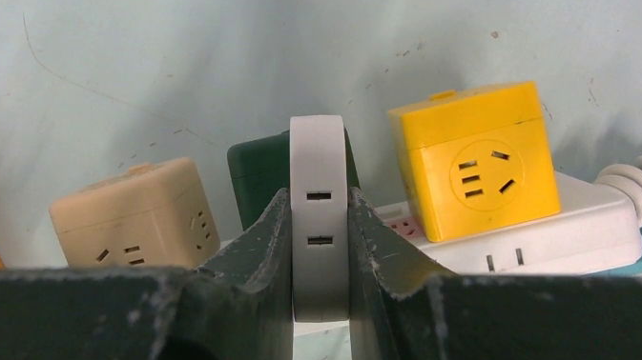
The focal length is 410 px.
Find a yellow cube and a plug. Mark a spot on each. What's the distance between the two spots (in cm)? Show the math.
Yellow cube: pixel (475, 161), depth ≈ 16.9 cm
Plug: pixel (135, 221), depth ≈ 17.6 cm
Difference across the image ≈ 14.6 cm
Depth difference = 17.6 - 16.9 = 0.7 cm
Straight-line distance = √(difference across the image² + depth difference²) = √(14.6² + 0.7²) = 14.6 cm
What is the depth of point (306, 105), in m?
0.266
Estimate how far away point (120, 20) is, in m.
0.276
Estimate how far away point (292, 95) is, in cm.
26.7
